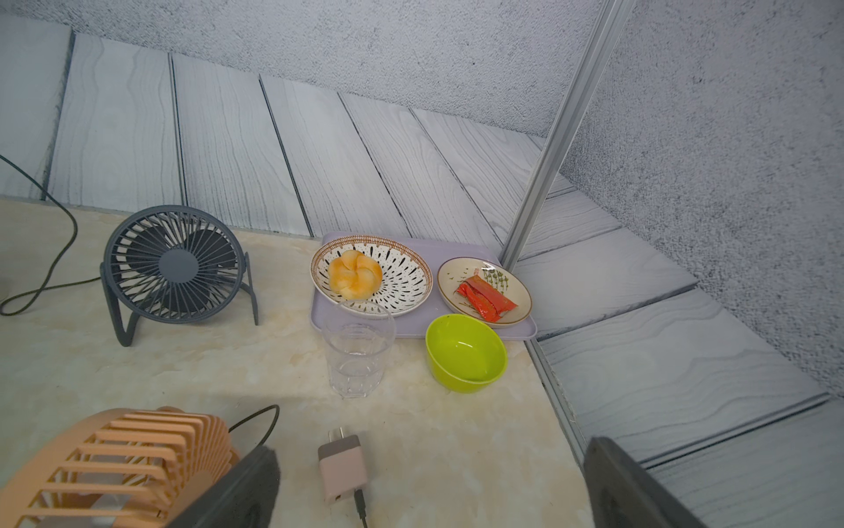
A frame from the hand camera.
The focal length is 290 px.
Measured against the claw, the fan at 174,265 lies left.
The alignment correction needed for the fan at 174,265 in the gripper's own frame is 27.7 cm left and 4.4 cm down.
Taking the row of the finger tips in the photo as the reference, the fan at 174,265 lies above it.
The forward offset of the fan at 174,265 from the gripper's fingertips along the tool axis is 24.0 cm.
